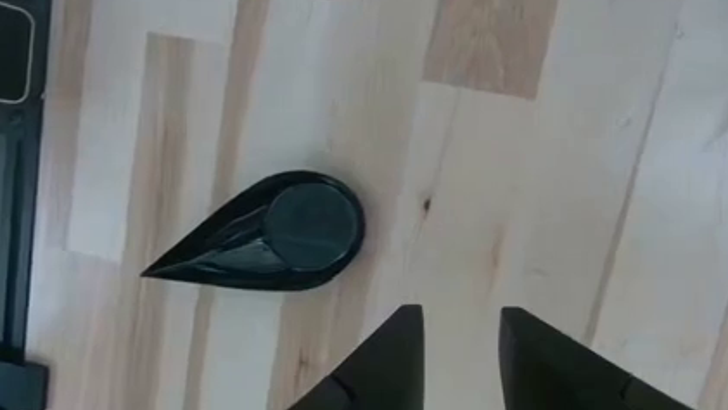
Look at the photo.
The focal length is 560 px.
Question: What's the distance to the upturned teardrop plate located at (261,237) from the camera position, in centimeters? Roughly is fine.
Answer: Roughly 24 cm.

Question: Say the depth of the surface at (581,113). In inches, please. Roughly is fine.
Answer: Roughly 8 in.

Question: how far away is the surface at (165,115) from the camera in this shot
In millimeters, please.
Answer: Roughly 270 mm.

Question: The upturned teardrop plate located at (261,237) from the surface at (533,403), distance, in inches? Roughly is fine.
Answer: Roughly 7 in.

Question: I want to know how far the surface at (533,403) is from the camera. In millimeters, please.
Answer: Roughly 81 mm.

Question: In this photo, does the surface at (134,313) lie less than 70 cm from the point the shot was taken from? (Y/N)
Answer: Y.

